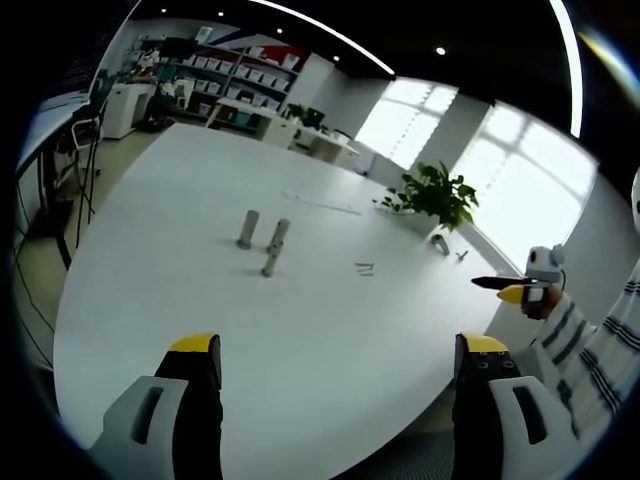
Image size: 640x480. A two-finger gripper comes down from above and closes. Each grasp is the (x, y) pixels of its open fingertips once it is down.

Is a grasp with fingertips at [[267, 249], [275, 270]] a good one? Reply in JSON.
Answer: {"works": true}

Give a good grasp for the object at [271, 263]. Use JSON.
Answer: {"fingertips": [[253, 259], [290, 259]]}

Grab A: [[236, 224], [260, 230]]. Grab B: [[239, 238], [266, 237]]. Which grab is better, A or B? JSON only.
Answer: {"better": "A", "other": "slips"}

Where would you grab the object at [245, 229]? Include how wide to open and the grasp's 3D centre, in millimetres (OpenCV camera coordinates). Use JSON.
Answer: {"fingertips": [[236, 218], [261, 240]], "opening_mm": 64, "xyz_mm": [-138, -26, 319]}

